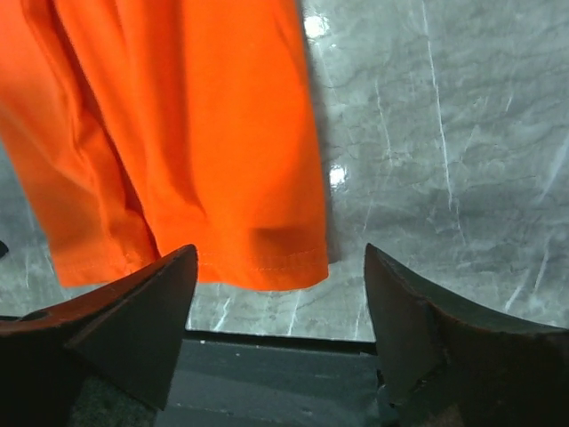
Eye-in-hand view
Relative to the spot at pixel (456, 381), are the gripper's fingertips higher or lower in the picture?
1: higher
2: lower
1
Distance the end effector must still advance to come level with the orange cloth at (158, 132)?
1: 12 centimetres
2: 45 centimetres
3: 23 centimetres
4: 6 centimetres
4
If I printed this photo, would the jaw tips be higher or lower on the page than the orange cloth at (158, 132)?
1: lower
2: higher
1
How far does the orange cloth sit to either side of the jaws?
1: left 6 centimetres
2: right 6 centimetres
1
